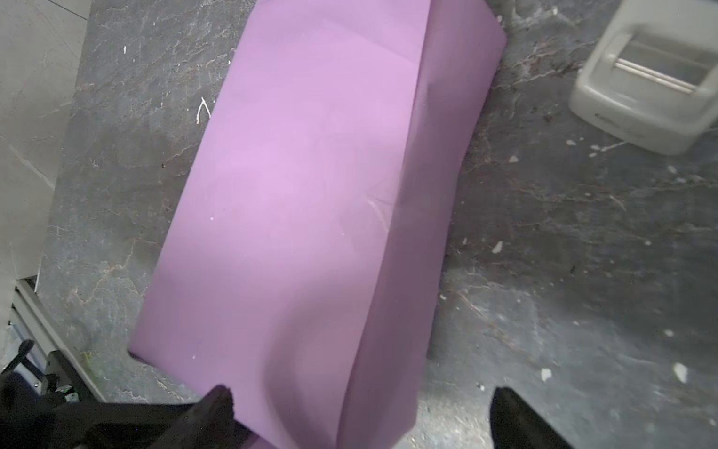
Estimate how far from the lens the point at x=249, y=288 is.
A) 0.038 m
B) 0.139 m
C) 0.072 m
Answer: B
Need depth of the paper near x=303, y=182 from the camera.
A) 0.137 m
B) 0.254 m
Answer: A
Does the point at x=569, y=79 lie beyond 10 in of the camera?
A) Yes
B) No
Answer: B
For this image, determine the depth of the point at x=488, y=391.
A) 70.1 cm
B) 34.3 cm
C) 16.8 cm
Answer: C
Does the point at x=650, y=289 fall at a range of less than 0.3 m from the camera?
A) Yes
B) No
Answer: A
